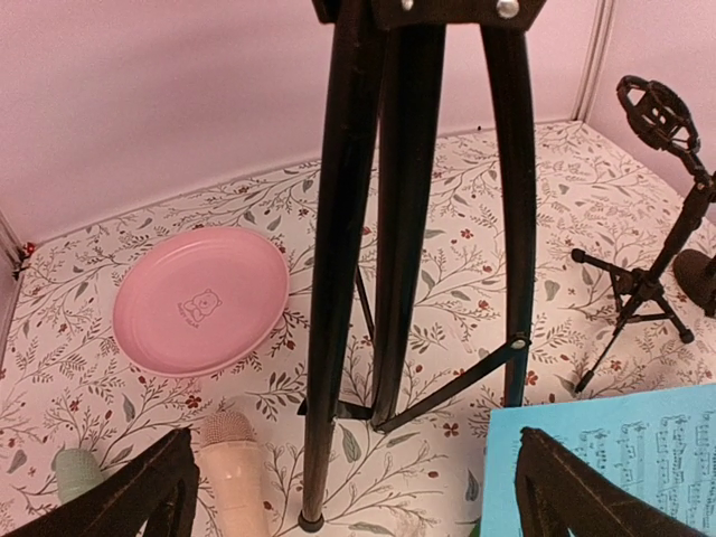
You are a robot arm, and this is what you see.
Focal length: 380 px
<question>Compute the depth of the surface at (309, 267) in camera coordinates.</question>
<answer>42.5 cm</answer>
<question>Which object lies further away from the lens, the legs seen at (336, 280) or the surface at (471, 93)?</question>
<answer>The surface at (471, 93)</answer>
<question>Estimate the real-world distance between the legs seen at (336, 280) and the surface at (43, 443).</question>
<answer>38.5 cm</answer>
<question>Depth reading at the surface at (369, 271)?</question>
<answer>42.0 cm</answer>
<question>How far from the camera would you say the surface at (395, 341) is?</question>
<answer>19.2 cm</answer>
